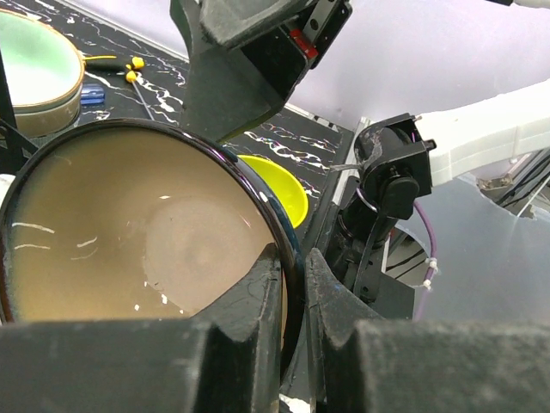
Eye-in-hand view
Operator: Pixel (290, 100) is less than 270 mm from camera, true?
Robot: No.
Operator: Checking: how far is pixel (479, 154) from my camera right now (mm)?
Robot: Approx. 351 mm.
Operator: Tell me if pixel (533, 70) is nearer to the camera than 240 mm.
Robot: No.
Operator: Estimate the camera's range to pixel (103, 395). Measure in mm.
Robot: Approx. 30 mm.
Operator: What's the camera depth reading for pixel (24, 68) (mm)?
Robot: Approx. 345 mm.
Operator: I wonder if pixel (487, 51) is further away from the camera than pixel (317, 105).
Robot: No.
